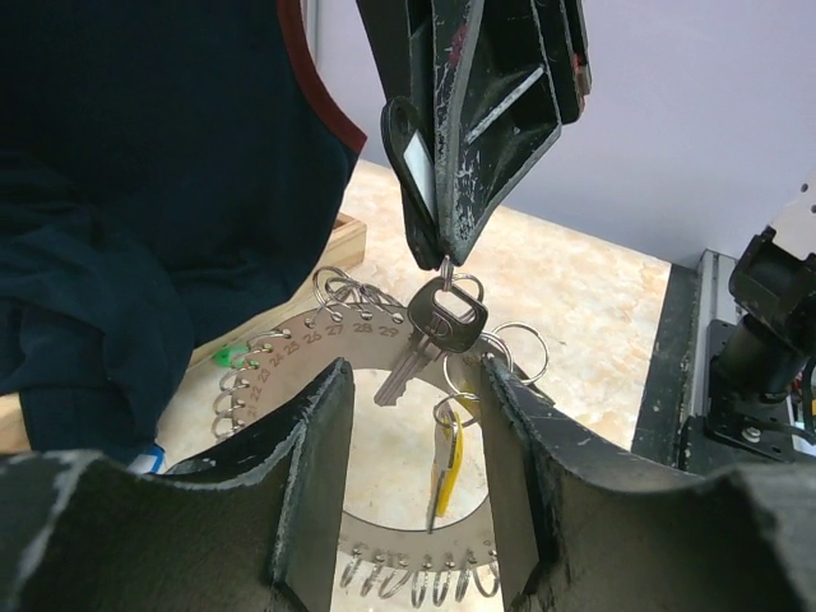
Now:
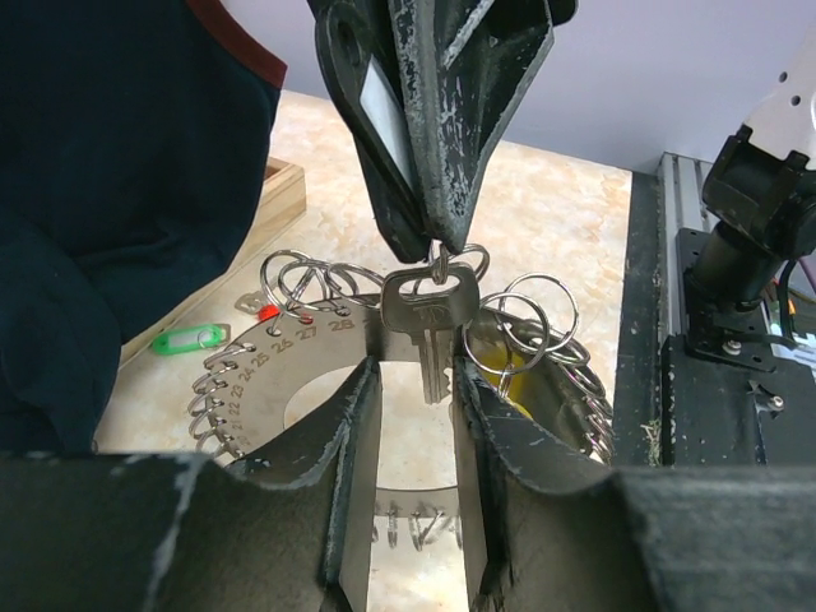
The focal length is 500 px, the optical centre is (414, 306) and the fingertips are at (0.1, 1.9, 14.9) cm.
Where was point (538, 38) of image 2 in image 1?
[548, 131]
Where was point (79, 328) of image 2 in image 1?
[166, 327]
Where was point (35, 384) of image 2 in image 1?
[124, 366]
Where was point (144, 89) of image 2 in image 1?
[253, 143]
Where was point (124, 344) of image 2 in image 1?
[195, 349]
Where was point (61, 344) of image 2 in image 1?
[151, 338]
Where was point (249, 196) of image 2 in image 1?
[318, 237]
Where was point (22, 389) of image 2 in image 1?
[113, 368]
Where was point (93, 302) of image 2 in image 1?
[179, 309]
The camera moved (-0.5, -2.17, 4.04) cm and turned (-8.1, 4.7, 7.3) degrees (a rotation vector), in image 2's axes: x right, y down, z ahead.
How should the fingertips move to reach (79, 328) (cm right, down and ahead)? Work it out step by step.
In image 1: (166, 327)
Lens distortion: small
With the camera's turn undone = (166, 327) rotated by (8.1, -4.7, -7.3) degrees = (113, 291)
Shift in y = 291 - 328 = -37 px
Pixels from centre = 291 - 306 = -15 px
Depth = (focal length * move down - pixels from centre * move ahead) / shift = (500 * (-2.17) - (-15) * 4.04) / (-37) = (-1085 - (-60.6)) / (-37) = -1024.4 / (-37) = 27.7 cm
Right of the camera ~ -18.8 cm
Down from the camera ~ 1.2 cm
Offset = (right, down, depth) - fingertips = (-18.8, 1.2, 27.7) - (0.1, 1.9, 14.9) = (-18.9, -0.7, 12.8) cm
Between the fingers? no
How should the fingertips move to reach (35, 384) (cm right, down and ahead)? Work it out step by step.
In image 1: (124, 366)
Lens distortion: small
With the camera's turn undone = (124, 366) rotated by (8.1, -4.7, -7.3) degrees = (77, 337)
Shift in y = 337 - 384 = -47 px
Pixels from centre = 337 - 306 = 31 px
Depth = (focal length * move down - pixels from centre * move ahead) / shift = (500 * (-2.17) - 31 * 4.04) / (-47) = (-1085 - 125.24) / (-47) = -1210.24 / (-47) = 25.7 cm
Right of the camera ~ -19.9 cm
Down from the camera ~ 4.0 cm
Offset = (right, down, depth) - fingertips = (-19.9, 4.0, 25.7) - (0.1, 1.9, 14.9) = (-20.0, 2.1, 10.8) cm
Between the fingers? no
